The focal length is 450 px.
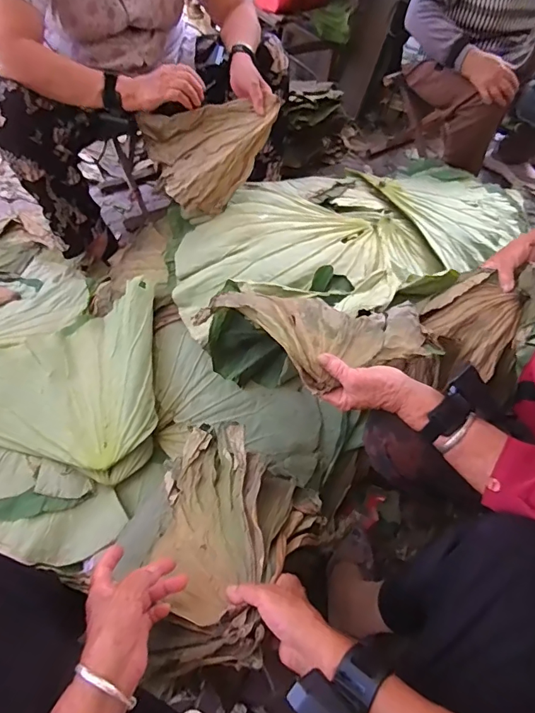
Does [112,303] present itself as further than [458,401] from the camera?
Yes

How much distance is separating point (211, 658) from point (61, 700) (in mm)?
136

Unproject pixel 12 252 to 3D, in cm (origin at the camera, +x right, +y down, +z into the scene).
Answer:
(-72.4, -29.8, 130.5)

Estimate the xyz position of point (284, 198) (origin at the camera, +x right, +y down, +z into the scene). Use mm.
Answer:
(38, -354, 1007)

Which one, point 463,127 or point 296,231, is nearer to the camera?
point 296,231

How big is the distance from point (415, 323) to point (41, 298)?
946 mm

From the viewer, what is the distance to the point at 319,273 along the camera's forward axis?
2.858 feet

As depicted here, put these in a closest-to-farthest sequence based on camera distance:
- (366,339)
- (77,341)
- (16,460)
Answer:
1. (366,339)
2. (16,460)
3. (77,341)

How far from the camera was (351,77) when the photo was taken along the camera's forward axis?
1.745 m

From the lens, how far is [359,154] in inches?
68.27

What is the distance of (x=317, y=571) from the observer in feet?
2.623

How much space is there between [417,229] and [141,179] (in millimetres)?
910

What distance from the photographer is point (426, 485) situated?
92.7cm

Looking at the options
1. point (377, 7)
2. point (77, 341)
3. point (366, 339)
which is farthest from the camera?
point (377, 7)

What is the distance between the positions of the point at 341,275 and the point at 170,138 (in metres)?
0.473

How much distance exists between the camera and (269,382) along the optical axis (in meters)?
0.875

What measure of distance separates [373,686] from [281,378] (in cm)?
52.6

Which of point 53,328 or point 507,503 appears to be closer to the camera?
point 507,503

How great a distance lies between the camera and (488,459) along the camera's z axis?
0.512 m

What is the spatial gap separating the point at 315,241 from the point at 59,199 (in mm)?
603

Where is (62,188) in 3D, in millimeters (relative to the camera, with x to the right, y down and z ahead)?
(-466, -384, 1042)

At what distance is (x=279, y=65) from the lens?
3.520 feet

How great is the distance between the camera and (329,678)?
384 millimetres
